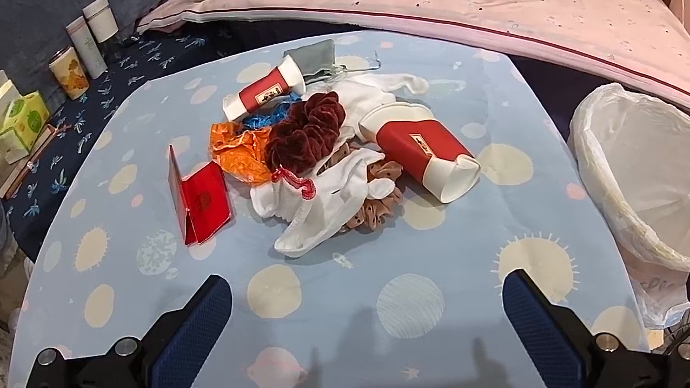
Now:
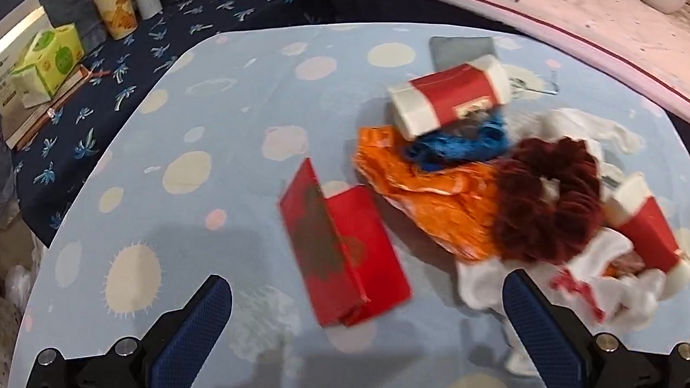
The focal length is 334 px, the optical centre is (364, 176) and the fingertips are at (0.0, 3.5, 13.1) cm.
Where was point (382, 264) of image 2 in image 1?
[218, 203]
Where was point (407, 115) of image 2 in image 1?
[226, 109]
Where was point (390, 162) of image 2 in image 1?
[222, 141]
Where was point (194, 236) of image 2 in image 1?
[125, 213]
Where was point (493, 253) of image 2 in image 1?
[270, 178]
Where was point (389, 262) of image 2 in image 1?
[221, 201]
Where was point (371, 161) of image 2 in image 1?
[213, 143]
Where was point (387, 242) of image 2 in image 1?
[224, 190]
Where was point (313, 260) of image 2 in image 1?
[177, 205]
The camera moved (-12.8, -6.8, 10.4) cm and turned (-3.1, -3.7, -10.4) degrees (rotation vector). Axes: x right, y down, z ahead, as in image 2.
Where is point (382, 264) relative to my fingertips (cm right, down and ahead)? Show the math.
Same point in image 1: (218, 203)
Lens distortion: too large to triangulate
Estimated depth ~ 19.5 cm
Right of the camera ~ 1.1 cm
Down from the camera ~ 5.3 cm
From the fingertips = (right, down, depth) - fingertips = (1.1, 5.3, 19.5) - (0.0, 3.5, 13.1) = (1.1, 1.8, 6.4) cm
Between the fingers? no
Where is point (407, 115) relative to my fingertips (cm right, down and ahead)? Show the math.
Same point in image 1: (226, 109)
Lens distortion: too large to triangulate
Estimated depth ~ 20.7 cm
Right of the camera = (x - centre x) * depth / focal length = (407 - 364) * 20.7 / 334 = 2.7 cm
Down from the camera = (y - centre y) * depth / focal length = (115 - 176) * 20.7 / 334 = -3.8 cm
From the fingertips = (right, down, depth) - fingertips = (2.7, -3.8, 20.7) - (0.0, 3.5, 13.1) = (2.7, -7.3, 7.6) cm
Between the fingers? no
